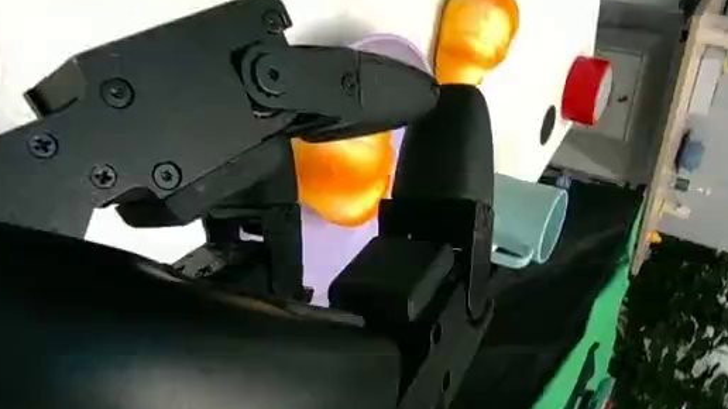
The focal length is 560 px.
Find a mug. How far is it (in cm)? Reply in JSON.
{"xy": [531, 209], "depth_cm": 54.6}
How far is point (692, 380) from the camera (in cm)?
404.2
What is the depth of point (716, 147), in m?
2.191
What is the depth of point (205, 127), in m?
0.080
